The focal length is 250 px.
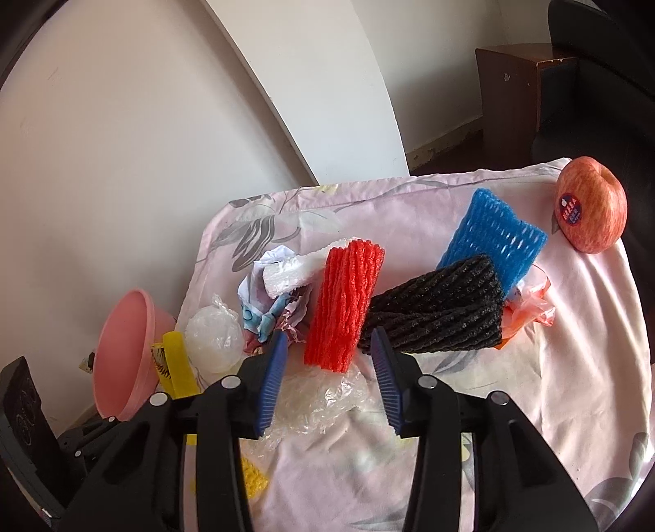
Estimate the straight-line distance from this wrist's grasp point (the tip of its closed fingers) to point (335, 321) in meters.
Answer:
0.02

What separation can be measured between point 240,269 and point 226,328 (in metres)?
0.10

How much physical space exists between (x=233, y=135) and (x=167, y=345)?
1.856 feet

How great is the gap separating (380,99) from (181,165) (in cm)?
52.9

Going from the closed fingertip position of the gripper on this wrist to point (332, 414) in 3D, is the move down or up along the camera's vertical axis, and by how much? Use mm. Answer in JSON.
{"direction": "down", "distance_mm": 59}

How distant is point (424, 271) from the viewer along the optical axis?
7.90 inches

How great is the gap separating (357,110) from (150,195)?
57.7 centimetres

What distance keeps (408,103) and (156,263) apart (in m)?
1.06

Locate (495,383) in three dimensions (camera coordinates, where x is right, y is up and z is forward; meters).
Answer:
(0.114, -0.078, 0.133)

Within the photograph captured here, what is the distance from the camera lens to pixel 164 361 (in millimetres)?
152

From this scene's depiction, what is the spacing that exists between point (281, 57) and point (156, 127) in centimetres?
33.5

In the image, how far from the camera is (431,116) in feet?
2.81

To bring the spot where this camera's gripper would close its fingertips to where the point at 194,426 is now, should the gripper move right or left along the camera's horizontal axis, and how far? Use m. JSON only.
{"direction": "left", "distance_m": 0.046}

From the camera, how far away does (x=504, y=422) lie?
0.176 ft

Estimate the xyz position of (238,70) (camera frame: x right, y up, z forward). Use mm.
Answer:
(-213, 470, 425)

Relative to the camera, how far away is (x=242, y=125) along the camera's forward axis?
53.2 centimetres

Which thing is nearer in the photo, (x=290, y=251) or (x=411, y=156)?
(x=290, y=251)

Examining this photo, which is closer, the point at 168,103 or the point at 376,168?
the point at 168,103

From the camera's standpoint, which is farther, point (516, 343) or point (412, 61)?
point (412, 61)

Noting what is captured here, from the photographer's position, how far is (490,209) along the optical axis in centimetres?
12.1

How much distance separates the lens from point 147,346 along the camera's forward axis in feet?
0.77

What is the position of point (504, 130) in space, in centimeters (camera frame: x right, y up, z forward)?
(47.1, 37.4, 47.7)

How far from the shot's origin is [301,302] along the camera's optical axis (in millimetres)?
209

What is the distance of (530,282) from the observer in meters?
0.12

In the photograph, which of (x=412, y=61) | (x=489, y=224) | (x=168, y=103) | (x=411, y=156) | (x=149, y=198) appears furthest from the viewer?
(x=411, y=156)

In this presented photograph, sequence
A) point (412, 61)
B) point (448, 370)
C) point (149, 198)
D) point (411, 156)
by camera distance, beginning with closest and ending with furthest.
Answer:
point (448, 370), point (149, 198), point (412, 61), point (411, 156)

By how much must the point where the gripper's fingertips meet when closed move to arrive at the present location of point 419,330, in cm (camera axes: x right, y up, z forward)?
(4.9, 0.3, 0.1)
